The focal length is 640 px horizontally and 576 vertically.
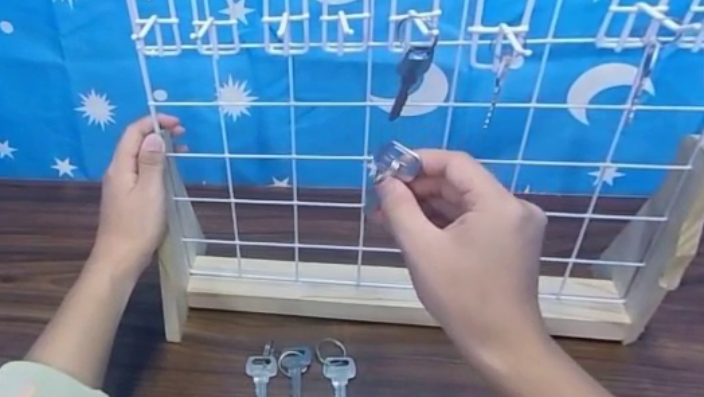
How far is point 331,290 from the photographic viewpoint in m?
0.553

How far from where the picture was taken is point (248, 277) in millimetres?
562

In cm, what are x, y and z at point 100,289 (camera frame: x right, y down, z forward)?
(-16.0, 6.6, 39.4)

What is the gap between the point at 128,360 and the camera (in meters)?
0.518

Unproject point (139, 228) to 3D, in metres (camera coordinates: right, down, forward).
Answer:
(-0.141, 0.023, 0.416)

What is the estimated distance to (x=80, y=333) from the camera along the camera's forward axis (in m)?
0.374

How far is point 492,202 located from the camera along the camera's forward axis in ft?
1.071

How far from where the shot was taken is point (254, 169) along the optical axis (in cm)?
70.1

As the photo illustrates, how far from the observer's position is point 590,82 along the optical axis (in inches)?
25.01

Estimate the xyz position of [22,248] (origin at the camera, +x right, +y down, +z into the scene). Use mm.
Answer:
(-336, 60, 615)

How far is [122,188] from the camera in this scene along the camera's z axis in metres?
0.424

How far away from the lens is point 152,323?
551 mm
